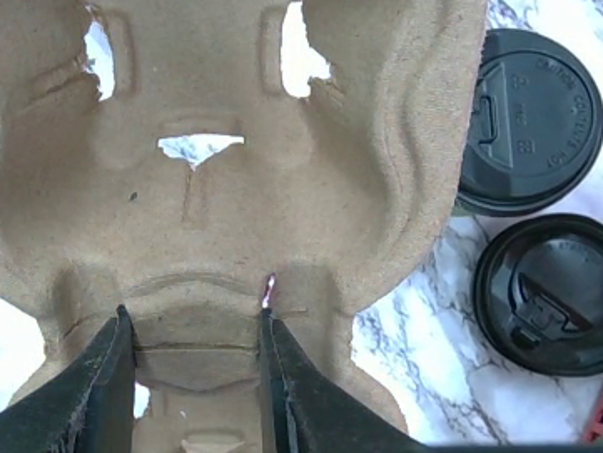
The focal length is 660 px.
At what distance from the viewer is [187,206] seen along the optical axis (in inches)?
5.96

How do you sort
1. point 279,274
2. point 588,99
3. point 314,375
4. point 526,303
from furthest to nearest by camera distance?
point 526,303 → point 588,99 → point 279,274 → point 314,375

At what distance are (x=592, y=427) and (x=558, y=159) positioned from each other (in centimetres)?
17.7

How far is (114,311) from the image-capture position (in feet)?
0.463

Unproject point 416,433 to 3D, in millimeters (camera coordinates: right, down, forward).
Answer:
(70, 128, 411)

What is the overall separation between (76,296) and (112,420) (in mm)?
48

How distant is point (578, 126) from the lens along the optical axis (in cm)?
31.8

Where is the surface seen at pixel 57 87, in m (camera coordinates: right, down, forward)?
(-0.053, -0.030, 0.137)

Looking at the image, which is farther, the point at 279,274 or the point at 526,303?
the point at 526,303

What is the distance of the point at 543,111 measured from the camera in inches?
12.50

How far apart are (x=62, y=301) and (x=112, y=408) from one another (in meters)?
0.046

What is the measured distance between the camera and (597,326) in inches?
15.33

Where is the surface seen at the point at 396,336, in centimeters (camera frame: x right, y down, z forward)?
(5.8, 6.9, 41.8)

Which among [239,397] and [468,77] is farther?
[239,397]

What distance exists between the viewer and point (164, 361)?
14.6 centimetres

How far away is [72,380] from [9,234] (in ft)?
0.149

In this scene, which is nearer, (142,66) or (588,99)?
(142,66)

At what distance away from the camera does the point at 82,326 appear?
143 mm

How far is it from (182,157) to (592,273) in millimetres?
308

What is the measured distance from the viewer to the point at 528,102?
1.042 ft

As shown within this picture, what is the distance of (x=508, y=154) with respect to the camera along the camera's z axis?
0.313 meters

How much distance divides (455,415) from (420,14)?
342 millimetres

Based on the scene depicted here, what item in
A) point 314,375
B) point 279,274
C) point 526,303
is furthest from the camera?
point 526,303
